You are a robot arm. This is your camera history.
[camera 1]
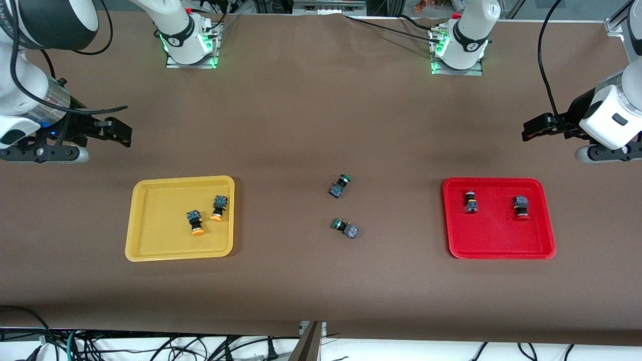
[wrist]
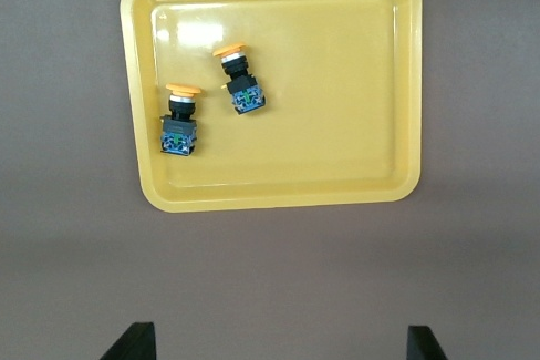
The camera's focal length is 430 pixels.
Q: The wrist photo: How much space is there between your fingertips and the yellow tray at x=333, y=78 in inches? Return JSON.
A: {"result_in": 15.7}
